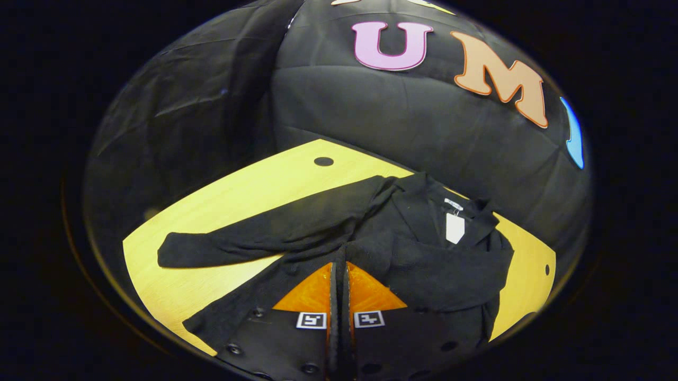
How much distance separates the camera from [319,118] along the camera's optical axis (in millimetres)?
550

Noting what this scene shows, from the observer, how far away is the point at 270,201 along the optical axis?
308 mm

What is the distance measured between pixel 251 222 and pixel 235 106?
662 mm

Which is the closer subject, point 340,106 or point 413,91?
point 413,91

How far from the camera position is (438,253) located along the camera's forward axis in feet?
0.724

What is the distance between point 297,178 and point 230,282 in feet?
0.915

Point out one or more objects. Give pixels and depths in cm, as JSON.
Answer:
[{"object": "garment", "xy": [412, 223], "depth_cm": 28.2}, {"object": "table", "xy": [222, 196], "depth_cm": 30.7}]

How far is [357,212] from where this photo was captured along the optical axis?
27.4 cm

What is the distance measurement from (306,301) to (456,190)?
1.917ft

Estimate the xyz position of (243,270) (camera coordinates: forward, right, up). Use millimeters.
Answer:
(190, -119, -94)

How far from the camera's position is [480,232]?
0.250 metres

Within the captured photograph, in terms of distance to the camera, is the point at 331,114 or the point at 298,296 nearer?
the point at 298,296

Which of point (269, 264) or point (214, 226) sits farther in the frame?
point (214, 226)

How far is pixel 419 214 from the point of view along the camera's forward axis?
0.983 ft

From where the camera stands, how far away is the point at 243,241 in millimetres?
214

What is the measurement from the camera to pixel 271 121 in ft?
2.322

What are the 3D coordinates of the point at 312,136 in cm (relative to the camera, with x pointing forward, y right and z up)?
(62.0, -8.7, 30.9)

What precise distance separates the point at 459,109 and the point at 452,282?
0.513 meters
